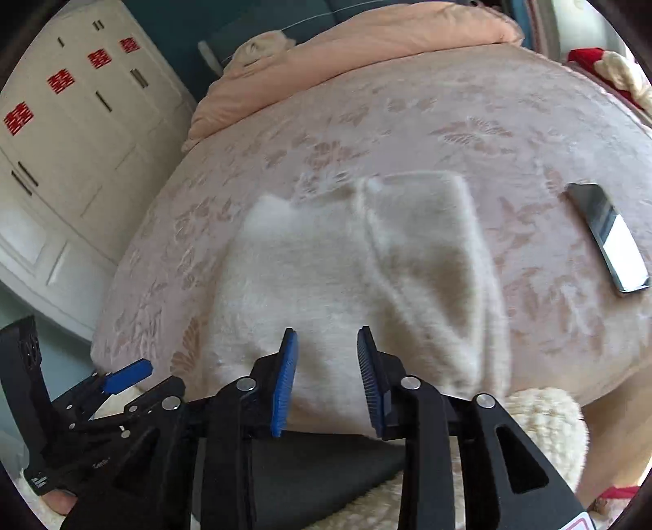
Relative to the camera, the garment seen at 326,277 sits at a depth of one hundred ninety-three millimetres.
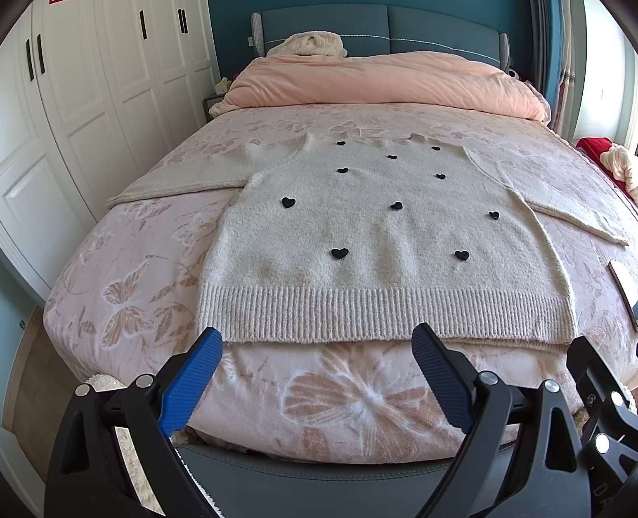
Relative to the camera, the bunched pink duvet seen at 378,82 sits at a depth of eight hundred one millimetres.
